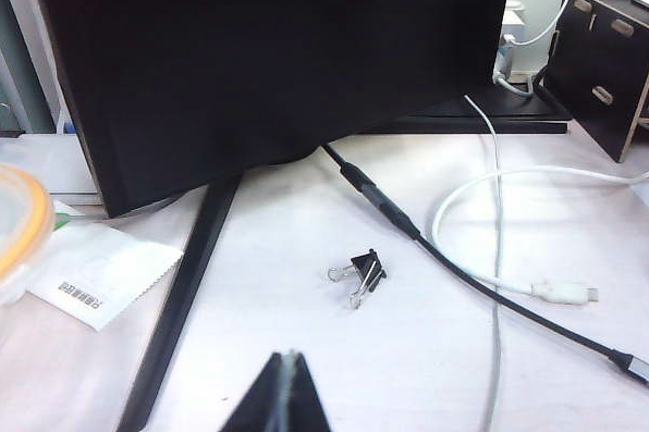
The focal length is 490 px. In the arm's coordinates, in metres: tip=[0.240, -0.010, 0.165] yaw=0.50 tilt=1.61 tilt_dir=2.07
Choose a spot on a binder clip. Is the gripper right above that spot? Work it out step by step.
Binder clip: at (368, 270)
Going straight down, the gripper lands: below the picture
Error right in the picture ≈ 0.029 m
Error up in the picture ≈ 0.180 m
Picture right, in the arm's axes = (cos(yaw), sin(yaw)) = (cos(0.50), sin(0.50)) = (0.878, 0.479)
Picture up, in the arm's axes = (-sin(yaw), cos(yaw)) = (-0.479, 0.878)
Move = error right × picture right + error up × picture up = 0.029 × (0.878, 0.479) + 0.180 × (-0.479, 0.878) = (-0.061, 0.172) m
New position = tip + move = (0.240, -0.010) + (-0.061, 0.172) = (0.179, 0.162) m
Length of the move = √((-0.061)² + 0.172²) = 0.182 m
Lined up (within 0.02 m)? 0.182 ≥ 0.02, so no
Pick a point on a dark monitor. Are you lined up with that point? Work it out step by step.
Dark monitor: at (274, 29)
Going straight down, the gripper lands: below the picture
Error right in the picture ≈ -0.033 m
Error up in the picture ≈ 0.254 m
Picture right, in the arm's axes = (cos(yaw), sin(yaw)) = (cos(0.50), sin(0.50)) = (0.878, 0.479)
Picture up, in the arm's axes = (-sin(yaw), cos(yaw)) = (-0.479, 0.878)
Move = error right × picture right + error up × picture up = -0.033 × (0.878, 0.479) + 0.254 × (-0.479, 0.878) = (-0.151, 0.207) m
New position = tip + move = (0.240, -0.010) + (-0.151, 0.207) = (0.089, 0.197) m
Length of the move = √((-0.151)² + 0.207²) = 0.256 m
Lined up (within 0.02 m)? 0.256 ≥ 0.02, so no
